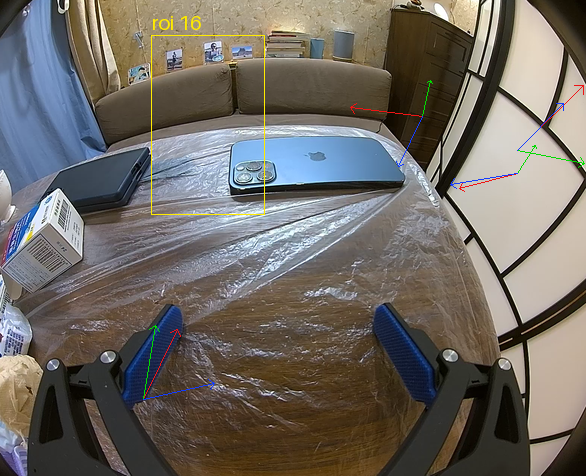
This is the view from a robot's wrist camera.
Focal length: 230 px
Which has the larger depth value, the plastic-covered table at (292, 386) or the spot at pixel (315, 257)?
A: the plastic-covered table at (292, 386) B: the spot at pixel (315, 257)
B

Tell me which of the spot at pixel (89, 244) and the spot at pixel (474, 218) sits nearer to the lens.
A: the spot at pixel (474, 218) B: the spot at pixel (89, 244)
B

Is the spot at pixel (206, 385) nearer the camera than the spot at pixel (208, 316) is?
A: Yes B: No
A

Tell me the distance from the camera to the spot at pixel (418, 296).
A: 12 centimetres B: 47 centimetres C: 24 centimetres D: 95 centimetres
A

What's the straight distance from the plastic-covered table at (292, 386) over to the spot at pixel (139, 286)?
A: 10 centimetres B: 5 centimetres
A

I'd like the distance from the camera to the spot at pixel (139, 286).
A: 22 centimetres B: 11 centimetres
B

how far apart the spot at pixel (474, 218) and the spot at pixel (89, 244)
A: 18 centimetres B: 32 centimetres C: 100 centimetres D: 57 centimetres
C

